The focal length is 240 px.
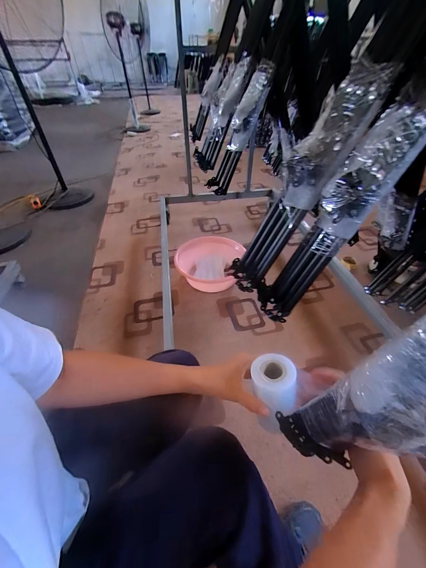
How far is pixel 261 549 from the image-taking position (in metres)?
0.346

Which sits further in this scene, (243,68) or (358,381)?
(243,68)

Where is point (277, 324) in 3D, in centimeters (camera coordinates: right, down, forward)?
(27.7, 17.3, 103.1)

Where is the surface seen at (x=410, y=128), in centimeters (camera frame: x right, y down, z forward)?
(17.1, -13.5, 20.8)

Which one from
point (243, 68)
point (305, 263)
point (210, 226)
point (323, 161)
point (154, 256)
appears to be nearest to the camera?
point (323, 161)

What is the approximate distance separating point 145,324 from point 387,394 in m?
0.993

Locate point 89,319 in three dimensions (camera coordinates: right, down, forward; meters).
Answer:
(-0.550, 0.157, 1.072)

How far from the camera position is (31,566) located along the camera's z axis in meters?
0.158

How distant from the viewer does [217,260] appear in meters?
1.238

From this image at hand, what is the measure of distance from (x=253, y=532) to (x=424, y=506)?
2.061 feet

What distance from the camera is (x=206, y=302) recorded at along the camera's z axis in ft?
3.681

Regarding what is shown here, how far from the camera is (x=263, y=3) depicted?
545 millimetres

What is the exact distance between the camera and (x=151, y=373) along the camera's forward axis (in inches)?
13.68

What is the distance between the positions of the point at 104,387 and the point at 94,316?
85.0cm

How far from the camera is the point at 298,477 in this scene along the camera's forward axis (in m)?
0.658

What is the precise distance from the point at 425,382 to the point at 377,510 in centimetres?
20.0

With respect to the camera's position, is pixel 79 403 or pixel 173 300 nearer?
pixel 79 403

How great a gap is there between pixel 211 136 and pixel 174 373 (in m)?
0.692

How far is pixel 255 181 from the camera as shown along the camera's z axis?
1.830m

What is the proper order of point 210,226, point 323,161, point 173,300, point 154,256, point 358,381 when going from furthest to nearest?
point 210,226 > point 154,256 > point 173,300 > point 323,161 > point 358,381

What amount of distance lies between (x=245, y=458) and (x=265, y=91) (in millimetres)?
679

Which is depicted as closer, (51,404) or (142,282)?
(51,404)

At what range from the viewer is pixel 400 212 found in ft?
1.554
